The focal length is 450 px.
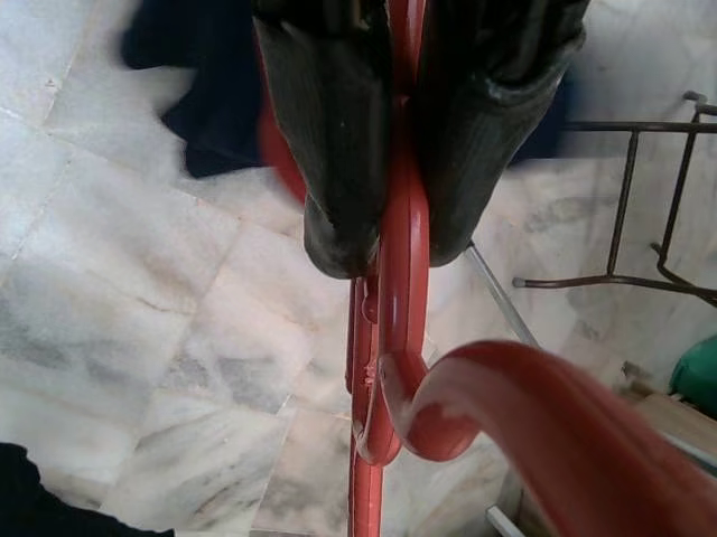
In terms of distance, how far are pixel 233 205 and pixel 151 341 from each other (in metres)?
0.282

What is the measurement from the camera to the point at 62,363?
725 millimetres

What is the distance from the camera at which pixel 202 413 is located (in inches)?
34.44

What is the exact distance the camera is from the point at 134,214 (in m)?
0.699

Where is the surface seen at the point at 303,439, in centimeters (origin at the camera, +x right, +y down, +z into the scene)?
(-12.7, 37.5, 101.8)

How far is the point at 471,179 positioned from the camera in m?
0.065

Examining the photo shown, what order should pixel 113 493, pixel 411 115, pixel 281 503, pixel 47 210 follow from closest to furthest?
pixel 411 115 < pixel 47 210 < pixel 113 493 < pixel 281 503

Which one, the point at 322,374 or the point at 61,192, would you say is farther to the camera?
the point at 322,374

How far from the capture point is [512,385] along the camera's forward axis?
0.055 meters

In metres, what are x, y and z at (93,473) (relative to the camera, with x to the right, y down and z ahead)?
(-0.490, 0.366, 0.812)

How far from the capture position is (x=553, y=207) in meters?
1.145

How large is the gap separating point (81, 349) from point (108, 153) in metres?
0.326

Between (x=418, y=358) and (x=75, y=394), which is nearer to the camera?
(x=418, y=358)

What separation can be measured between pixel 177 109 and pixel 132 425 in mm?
571

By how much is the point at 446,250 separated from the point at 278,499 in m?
1.128

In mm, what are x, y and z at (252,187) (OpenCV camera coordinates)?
(-183, -154, 770)

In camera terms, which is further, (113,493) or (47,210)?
(113,493)

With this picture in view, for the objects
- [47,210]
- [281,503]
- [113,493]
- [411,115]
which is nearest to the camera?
[411,115]

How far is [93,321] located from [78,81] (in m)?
0.368

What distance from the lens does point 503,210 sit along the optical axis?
3.484 ft

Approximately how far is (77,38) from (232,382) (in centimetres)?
62.0

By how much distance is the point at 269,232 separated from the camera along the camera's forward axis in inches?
31.99

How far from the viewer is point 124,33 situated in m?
0.615
